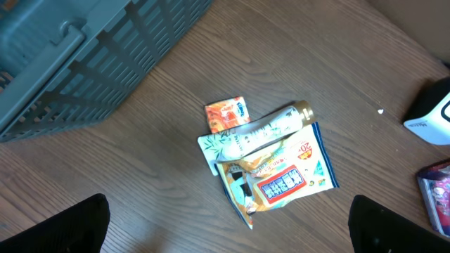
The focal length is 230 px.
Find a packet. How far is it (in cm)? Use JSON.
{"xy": [285, 172], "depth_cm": 41.7}
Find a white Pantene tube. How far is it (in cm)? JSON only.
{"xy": [227, 145], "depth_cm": 41.1}
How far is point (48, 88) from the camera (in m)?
0.199
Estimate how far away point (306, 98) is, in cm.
46.0
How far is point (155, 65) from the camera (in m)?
0.435
